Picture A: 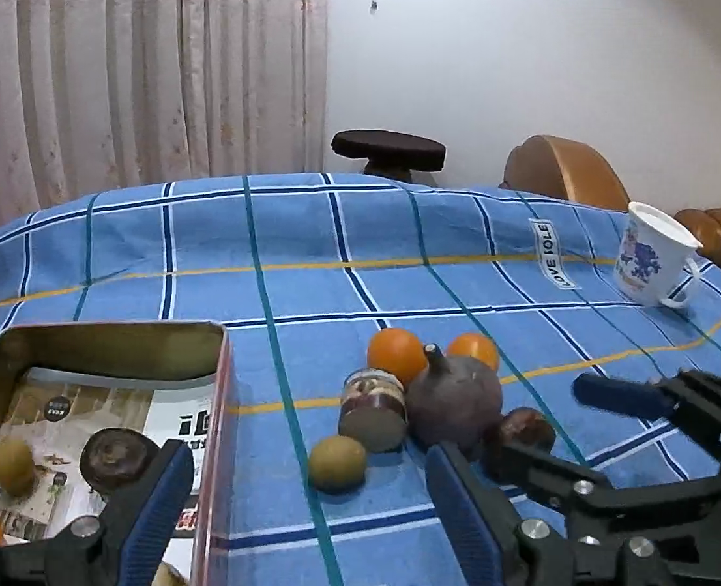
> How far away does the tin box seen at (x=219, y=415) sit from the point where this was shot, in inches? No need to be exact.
6
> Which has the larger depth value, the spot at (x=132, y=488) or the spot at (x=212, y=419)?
spot at (x=212, y=419)
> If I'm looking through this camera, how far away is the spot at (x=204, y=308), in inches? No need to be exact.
11
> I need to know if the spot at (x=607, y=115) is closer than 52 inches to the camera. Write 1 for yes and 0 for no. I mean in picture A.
0
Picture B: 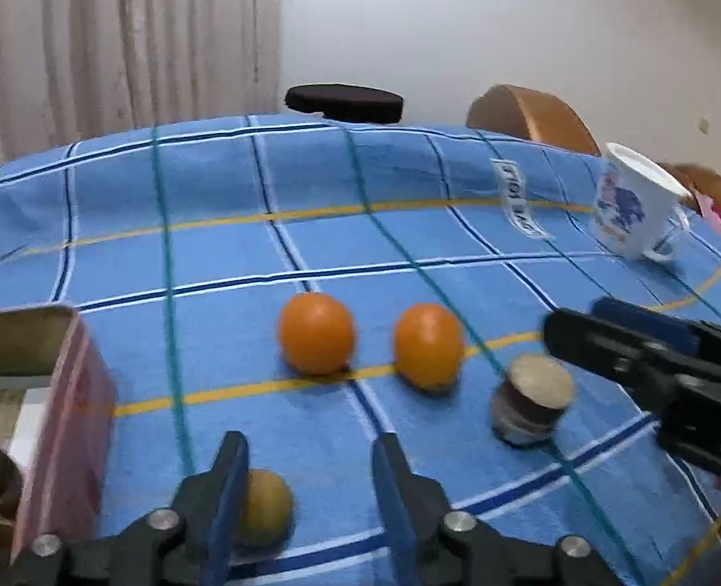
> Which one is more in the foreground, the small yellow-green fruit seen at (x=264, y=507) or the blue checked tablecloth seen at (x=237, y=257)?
small yellow-green fruit
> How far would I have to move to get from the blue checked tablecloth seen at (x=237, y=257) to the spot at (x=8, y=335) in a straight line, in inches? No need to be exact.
6
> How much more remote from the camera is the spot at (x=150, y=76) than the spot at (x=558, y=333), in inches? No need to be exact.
40
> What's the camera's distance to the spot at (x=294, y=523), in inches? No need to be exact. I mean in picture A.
6
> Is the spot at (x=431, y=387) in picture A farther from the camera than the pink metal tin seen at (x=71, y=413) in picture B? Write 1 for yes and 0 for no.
1
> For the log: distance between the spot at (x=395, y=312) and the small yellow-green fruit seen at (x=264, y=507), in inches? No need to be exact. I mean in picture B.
5
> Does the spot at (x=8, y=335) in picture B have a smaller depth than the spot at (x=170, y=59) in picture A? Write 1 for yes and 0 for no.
1
